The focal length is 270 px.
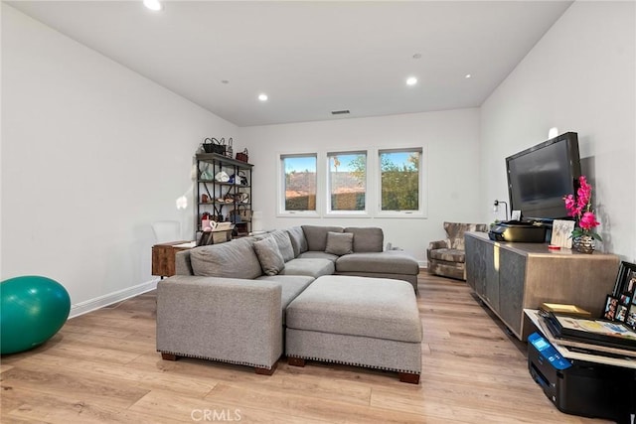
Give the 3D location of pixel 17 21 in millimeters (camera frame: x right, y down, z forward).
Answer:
(-2565, -1628, 2336)

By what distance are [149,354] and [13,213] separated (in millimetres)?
1739

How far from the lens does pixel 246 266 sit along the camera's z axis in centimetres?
243

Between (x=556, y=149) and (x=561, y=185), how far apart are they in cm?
29

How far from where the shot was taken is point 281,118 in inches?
203

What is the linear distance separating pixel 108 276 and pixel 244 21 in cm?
306

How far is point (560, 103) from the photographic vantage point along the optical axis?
2.46 metres

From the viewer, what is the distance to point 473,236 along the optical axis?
3.13 metres

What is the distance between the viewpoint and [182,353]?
1.90 meters

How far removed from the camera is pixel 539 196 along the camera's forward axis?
2.59 metres

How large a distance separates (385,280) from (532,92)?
2590 mm

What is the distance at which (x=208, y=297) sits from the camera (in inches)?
72.2

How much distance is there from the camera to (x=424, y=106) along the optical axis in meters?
4.52

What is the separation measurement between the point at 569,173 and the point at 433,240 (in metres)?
2.84

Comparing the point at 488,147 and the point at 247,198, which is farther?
the point at 247,198

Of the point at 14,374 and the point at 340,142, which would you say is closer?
the point at 14,374

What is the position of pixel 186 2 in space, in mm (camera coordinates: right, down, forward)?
(-1063, -1692, 2209)

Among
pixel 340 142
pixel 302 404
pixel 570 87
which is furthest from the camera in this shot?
pixel 340 142

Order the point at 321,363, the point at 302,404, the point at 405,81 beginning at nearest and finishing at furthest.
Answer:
the point at 302,404
the point at 321,363
the point at 405,81

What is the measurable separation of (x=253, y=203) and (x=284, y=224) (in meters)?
0.81

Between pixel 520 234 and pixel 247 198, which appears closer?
pixel 520 234

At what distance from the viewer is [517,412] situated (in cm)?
146

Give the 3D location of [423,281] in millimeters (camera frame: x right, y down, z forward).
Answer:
(1545, 1016, 3996)
